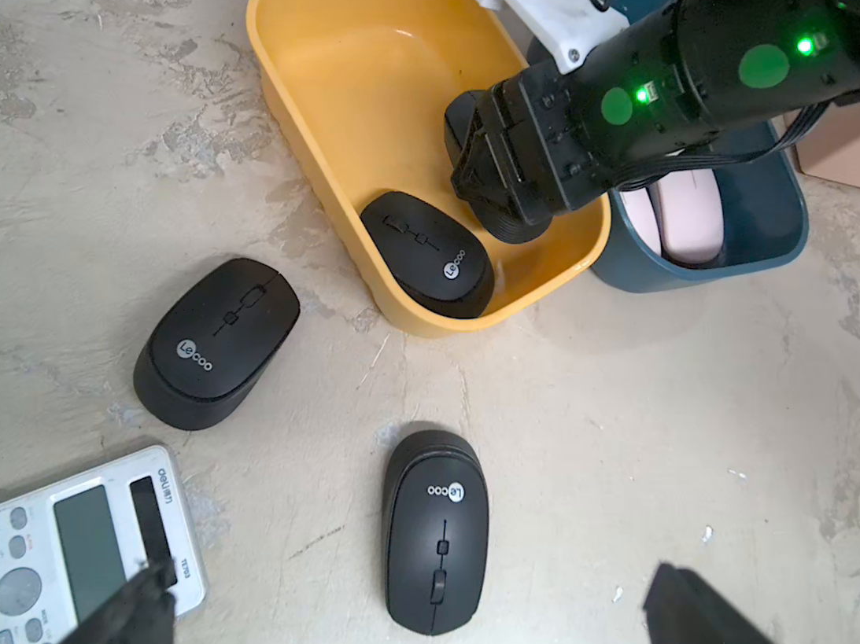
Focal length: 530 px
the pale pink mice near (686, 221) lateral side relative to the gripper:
right
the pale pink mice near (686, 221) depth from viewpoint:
393mm
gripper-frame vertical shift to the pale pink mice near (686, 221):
down by 42mm
